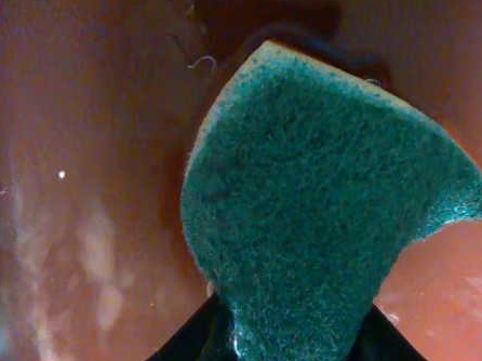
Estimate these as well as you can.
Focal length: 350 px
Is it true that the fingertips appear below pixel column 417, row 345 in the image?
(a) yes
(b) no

(b) no

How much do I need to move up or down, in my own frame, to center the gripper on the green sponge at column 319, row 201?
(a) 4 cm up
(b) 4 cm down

(a) 4 cm up

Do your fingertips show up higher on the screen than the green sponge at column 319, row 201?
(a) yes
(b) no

(b) no

